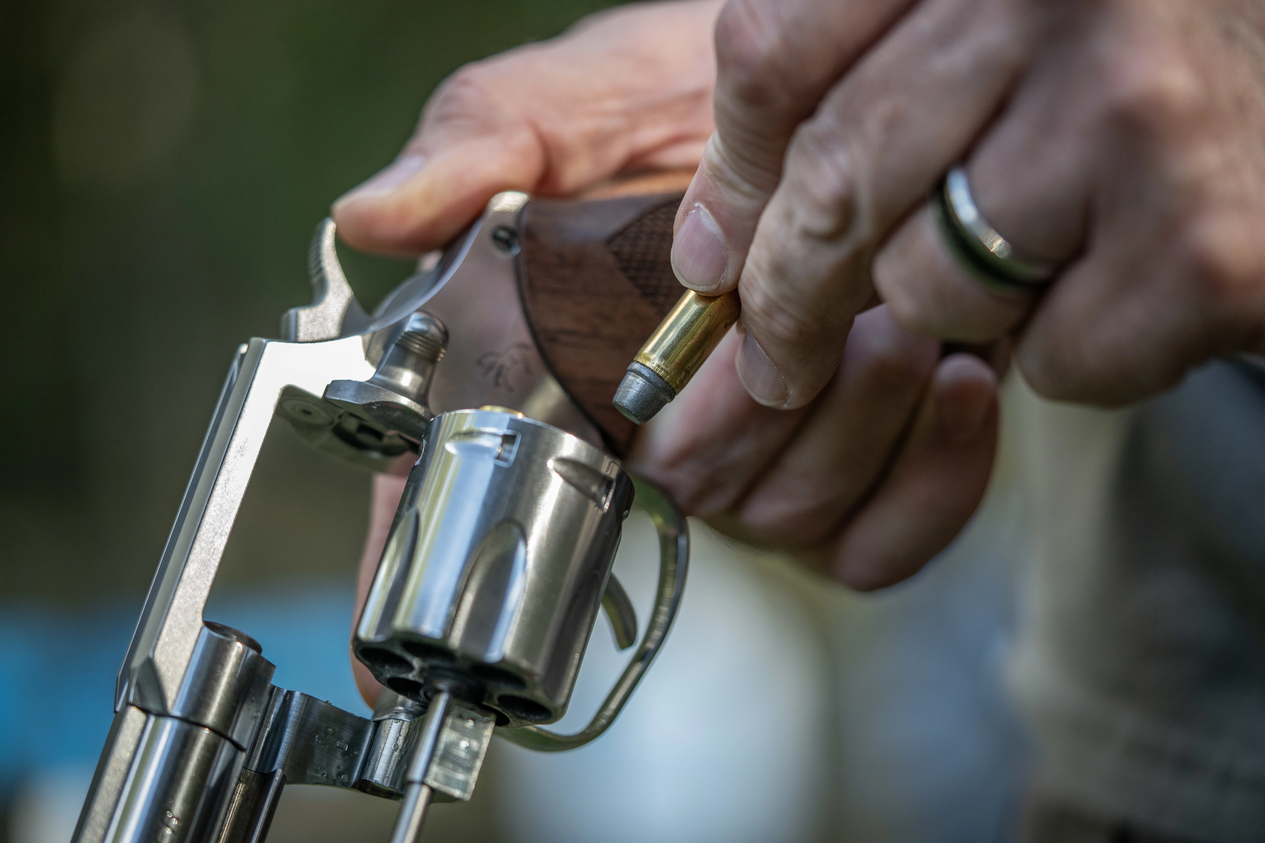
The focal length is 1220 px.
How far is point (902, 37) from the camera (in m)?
0.14
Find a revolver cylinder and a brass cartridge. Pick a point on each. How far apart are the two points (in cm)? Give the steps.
Revolver cylinder: pixel (495, 565), depth ≈ 16.8 cm
Brass cartridge: pixel (674, 353), depth ≈ 17.3 cm
Difference in the image plane ≈ 3.8 cm
Depth difference = 17.3 - 16.8 = 0.5 cm
Straight-line distance = sqrt(difference in the image plane^2 + depth difference^2) = sqrt(3.8^2 + 0.5^2) = 3.8 cm
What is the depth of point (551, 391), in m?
0.21
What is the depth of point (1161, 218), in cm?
13.9
